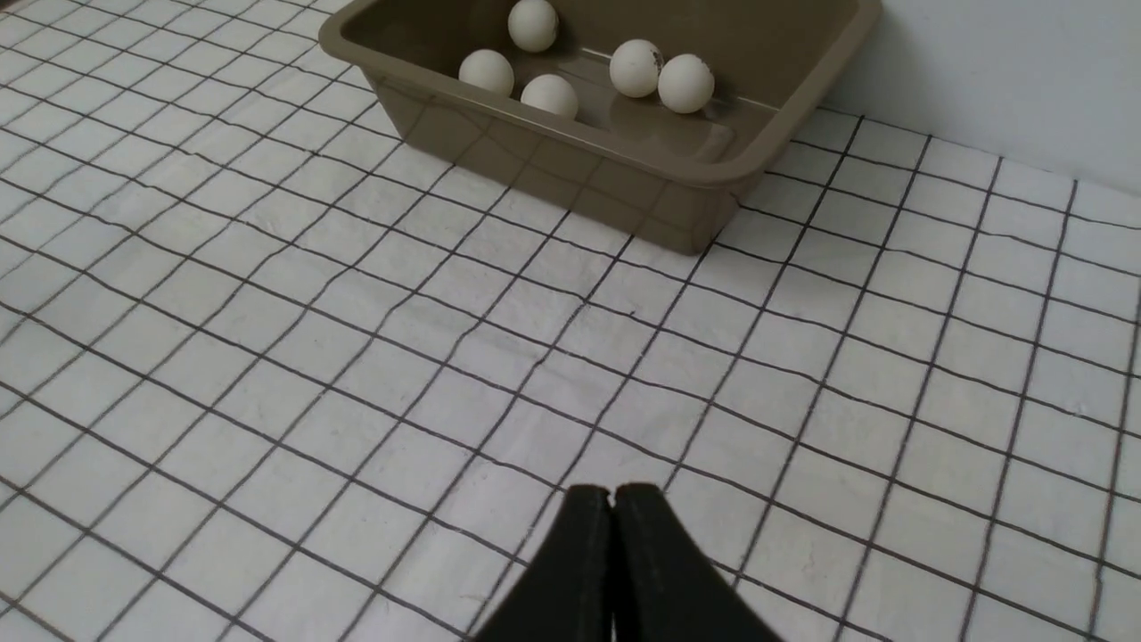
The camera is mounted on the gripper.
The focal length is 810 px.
**Question:** How wide should I open the fingers to get around the ball at (687,77), in m? Tell me briefly.
**Answer:** It measures about 0.040 meters.

**Question:** Give me the range from the camera to the ball at (687,77). In m, please. Tell me briefly.
**Answer:** Depth: 0.581 meters.

